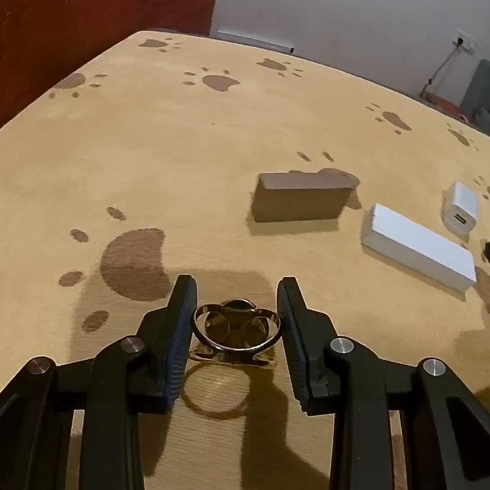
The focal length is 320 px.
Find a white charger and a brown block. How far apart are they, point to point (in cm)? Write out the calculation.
White charger: pixel (460, 210), depth ~ 21.3 cm
Brown block: pixel (283, 196), depth ~ 17.6 cm
Gap across the image ~ 15.8 cm
Depth gap = 21.3 - 17.6 = 3.7 cm
Distance = sqrt(gap across the image**2 + depth gap**2) = sqrt(15.8**2 + 3.7**2) = 16.2 cm
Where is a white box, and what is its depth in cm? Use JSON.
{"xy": [388, 234], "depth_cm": 17.8}
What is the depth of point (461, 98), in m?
1.476
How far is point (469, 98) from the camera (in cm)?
141.5
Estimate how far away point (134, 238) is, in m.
0.160
